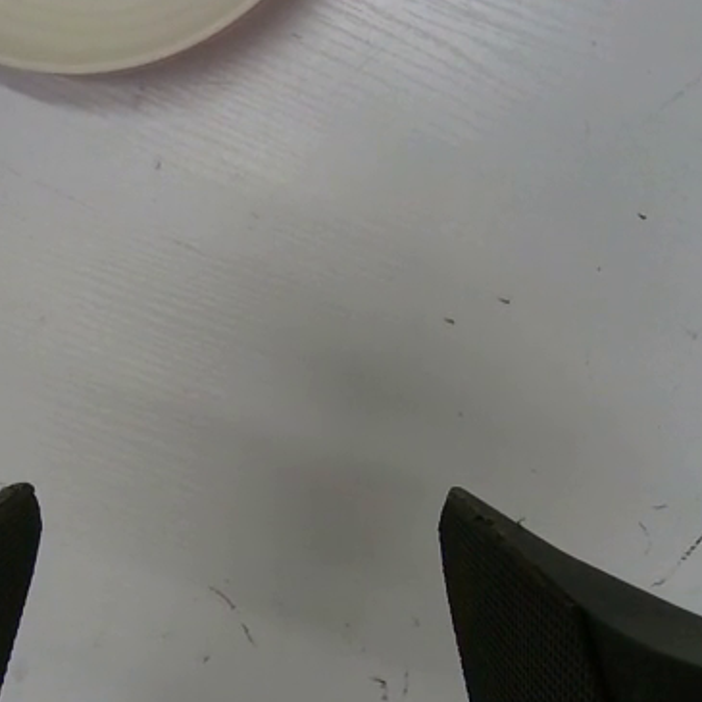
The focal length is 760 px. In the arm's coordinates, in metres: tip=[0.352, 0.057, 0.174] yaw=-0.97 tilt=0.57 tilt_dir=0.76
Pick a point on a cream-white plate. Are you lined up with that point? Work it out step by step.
Cream-white plate: at (27, 6)
Going straight down, the gripper lands at: (297, 329)
Offset right in the picture ≈ -0.098 m
Offset up in the picture ≈ 0.117 m
Picture right, in the arm's axes = (cos(yaw), sin(yaw)) = (cos(-0.97), sin(-0.97)) = (0.565, -0.825)
Picture up, in the arm's axes = (-sin(yaw), cos(yaw)) = (0.825, 0.565)
Move = offset right × picture right + offset up × picture up = -0.098 × (0.565, -0.825) + 0.117 × (0.825, 0.565) = (0.041, 0.147) m
Goal = tip + move = (0.352, 0.057) + (0.041, 0.147) = (0.393, 0.204) m
Distance to move = √(0.041² + 0.147²) = 0.153 m
Lined up (within 0.02 m)? 0.153 ≥ 0.02, so no
